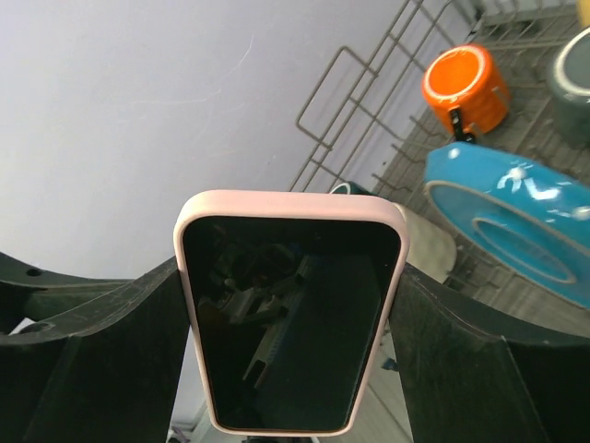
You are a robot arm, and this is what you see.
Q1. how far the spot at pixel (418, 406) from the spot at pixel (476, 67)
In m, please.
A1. Around 0.426 m, point to point.

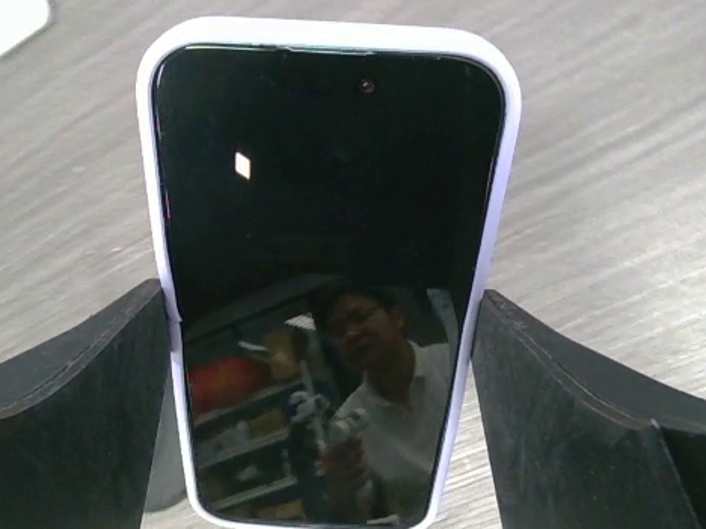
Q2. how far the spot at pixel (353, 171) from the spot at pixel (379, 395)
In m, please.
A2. Around 0.062 m, point to point.

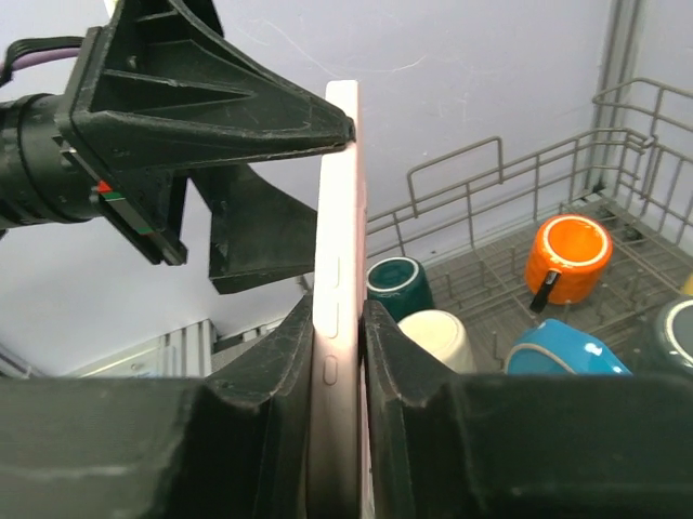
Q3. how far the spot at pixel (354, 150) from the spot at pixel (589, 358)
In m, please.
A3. Around 0.241 m, point to point.

